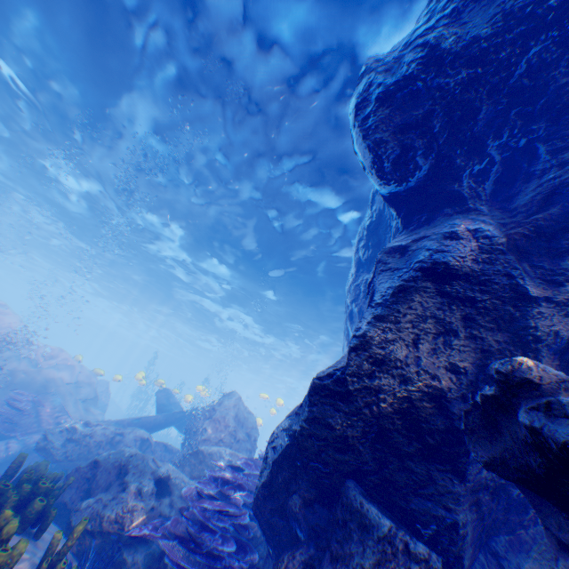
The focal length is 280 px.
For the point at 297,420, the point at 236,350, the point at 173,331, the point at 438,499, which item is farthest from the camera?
the point at 173,331

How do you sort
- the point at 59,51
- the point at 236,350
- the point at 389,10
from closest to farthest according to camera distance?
the point at 389,10, the point at 59,51, the point at 236,350

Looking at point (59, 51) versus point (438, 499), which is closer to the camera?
point (438, 499)

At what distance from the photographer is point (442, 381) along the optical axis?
11.1ft

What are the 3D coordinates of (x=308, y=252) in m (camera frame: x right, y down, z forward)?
(1.25, -1.67, 15.05)

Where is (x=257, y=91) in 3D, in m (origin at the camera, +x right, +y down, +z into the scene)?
(-0.84, -5.97, 8.78)

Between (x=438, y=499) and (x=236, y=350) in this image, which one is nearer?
(x=438, y=499)

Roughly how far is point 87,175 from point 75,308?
5232cm

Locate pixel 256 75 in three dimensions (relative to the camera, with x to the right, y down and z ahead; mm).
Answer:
(-826, -6175, 8391)

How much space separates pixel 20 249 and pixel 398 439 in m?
44.1

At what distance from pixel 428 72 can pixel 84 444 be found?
43.2 feet

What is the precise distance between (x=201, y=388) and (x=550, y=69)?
20166mm

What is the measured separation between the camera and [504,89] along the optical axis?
3.72m

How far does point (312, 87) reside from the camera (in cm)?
818

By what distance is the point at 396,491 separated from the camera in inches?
137

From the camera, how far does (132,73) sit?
380 inches

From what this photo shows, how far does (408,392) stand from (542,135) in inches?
156

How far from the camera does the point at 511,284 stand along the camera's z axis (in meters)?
3.45

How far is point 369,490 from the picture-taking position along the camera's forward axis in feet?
11.9

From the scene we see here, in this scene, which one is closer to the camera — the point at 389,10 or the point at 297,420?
the point at 297,420

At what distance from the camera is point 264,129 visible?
9.80 meters

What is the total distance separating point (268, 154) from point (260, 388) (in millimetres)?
62467

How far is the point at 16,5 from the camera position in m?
9.01
